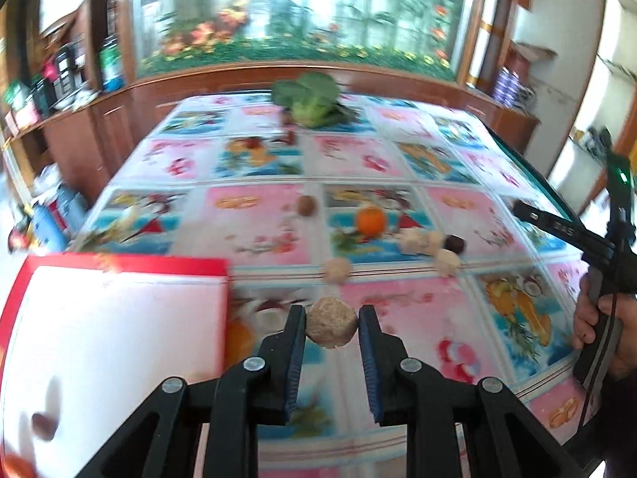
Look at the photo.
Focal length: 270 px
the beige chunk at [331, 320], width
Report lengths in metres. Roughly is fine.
0.02 metres.
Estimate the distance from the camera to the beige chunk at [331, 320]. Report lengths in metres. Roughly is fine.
0.11 metres.
